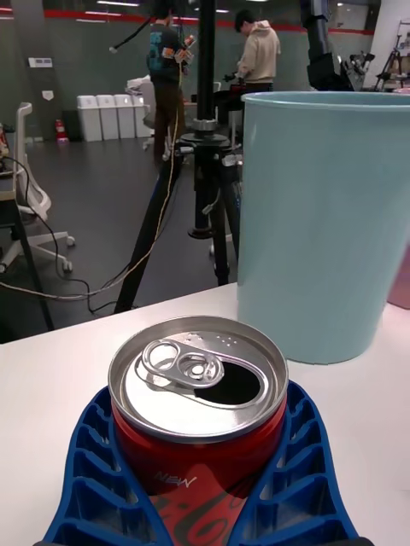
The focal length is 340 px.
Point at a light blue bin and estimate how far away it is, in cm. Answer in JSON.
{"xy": [325, 220], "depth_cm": 24.0}
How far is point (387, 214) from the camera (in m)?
0.235
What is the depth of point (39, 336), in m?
0.347
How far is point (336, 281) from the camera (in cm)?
26.5
